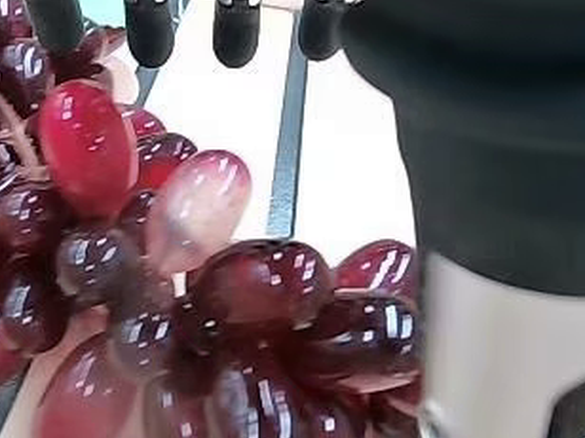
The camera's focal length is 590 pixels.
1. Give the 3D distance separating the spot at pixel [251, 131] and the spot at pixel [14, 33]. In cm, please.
11.0 centimetres.
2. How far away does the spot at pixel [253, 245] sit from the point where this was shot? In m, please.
0.128 metres.
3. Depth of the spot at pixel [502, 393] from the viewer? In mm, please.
72 millimetres.
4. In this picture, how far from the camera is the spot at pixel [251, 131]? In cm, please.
26.8 centimetres.
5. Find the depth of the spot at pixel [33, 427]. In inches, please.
5.3 inches.
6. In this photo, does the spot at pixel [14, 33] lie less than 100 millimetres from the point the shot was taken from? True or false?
False.
